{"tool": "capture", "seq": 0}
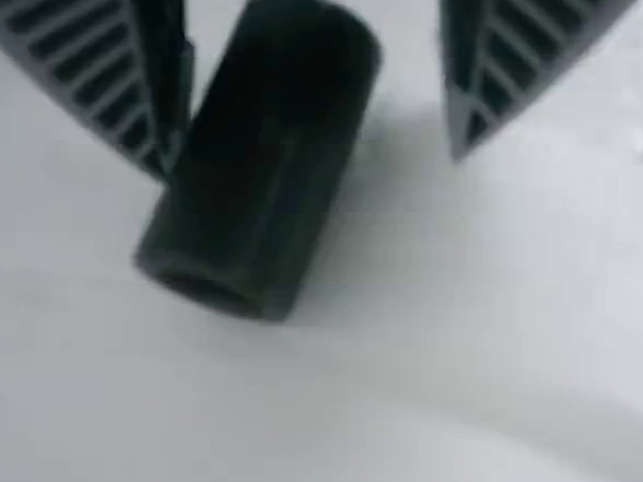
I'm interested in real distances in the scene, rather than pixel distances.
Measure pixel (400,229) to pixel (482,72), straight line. 52 mm
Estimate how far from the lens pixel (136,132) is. 99 mm
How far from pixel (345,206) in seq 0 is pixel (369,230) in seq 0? 9 mm
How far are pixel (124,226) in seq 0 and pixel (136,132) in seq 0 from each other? 37 mm
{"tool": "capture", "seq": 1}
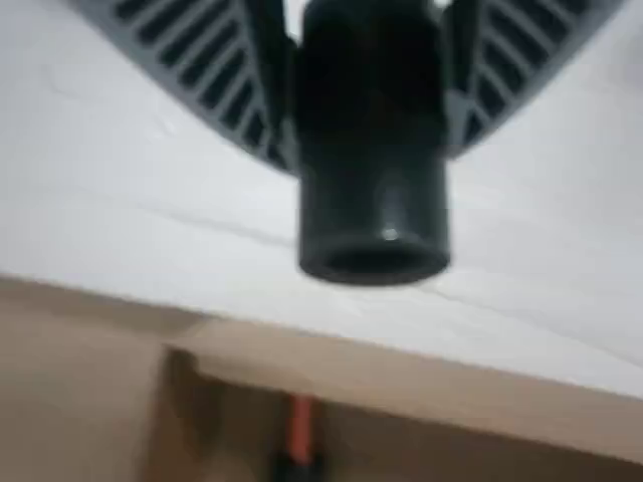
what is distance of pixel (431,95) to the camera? 110 mm
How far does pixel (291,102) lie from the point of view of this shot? 116 mm
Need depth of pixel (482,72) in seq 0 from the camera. 77 mm
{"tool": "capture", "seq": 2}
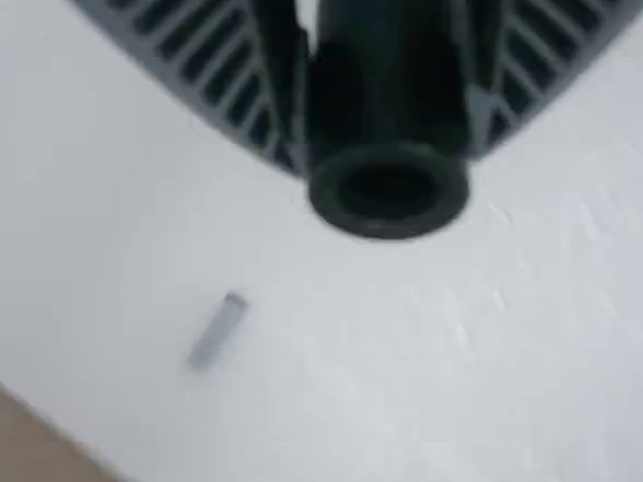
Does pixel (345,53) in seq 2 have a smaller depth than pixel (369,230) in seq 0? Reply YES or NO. YES
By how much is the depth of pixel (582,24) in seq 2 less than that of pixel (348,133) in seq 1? 40 mm
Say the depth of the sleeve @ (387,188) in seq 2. 91 mm
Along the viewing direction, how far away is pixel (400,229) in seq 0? 124 mm
